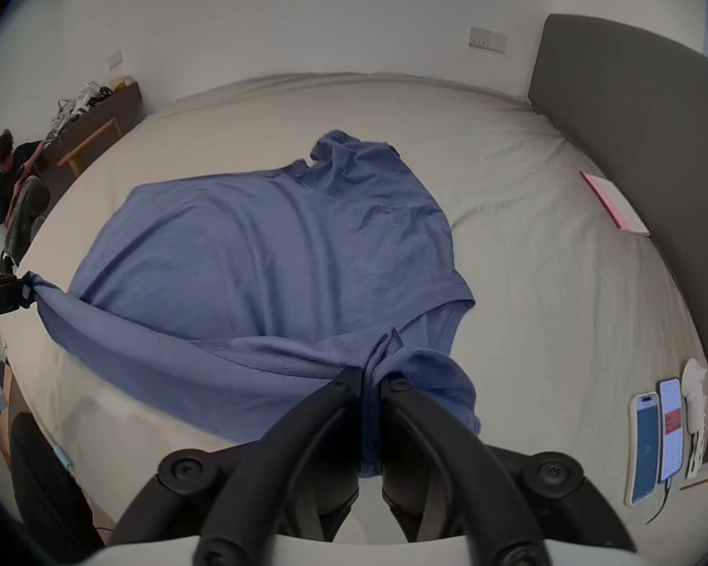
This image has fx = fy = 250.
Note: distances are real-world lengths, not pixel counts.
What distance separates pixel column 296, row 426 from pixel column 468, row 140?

61 centimeters

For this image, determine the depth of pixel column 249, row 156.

45 centimeters

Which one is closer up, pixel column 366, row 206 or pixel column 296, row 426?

Pixel column 296, row 426

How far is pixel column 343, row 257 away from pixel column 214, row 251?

18 centimeters

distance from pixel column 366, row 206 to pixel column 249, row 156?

30 centimeters

